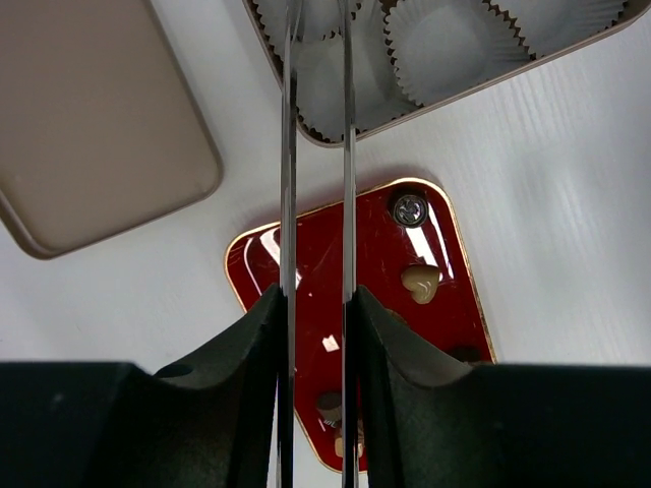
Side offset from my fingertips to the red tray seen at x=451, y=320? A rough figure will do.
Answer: About 10 centimetres to the right.
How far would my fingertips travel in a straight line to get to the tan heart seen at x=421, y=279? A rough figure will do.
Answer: That's about 16 centimetres.
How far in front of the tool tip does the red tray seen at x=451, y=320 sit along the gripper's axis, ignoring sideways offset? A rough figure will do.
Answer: Roughly 7 centimetres.
